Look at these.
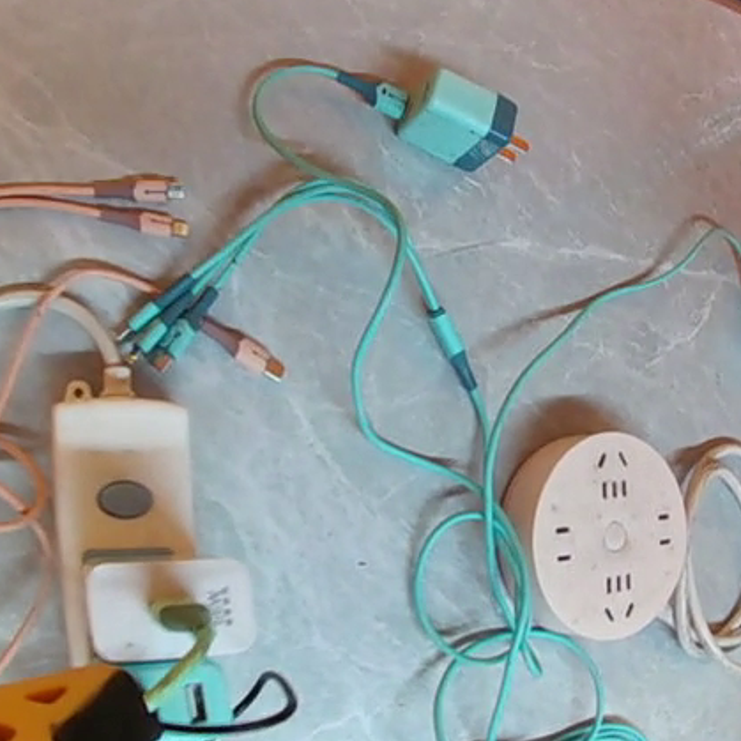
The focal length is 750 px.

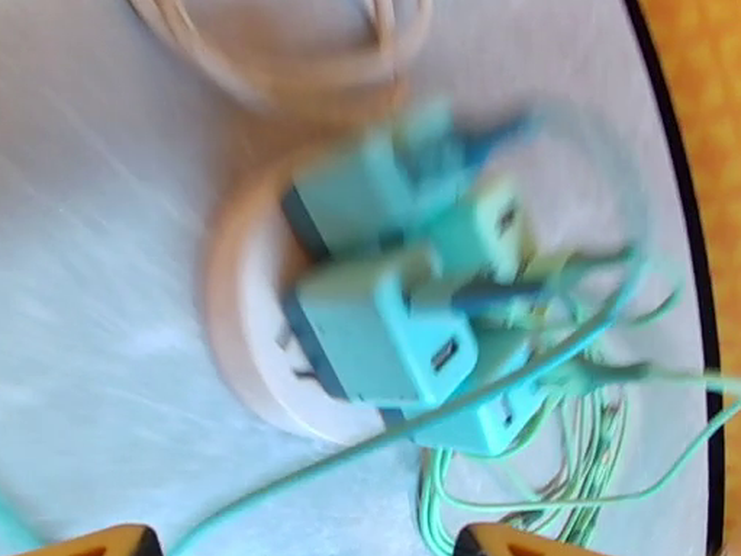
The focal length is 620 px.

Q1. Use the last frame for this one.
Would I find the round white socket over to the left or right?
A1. left

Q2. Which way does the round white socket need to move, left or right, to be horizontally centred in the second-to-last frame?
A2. left

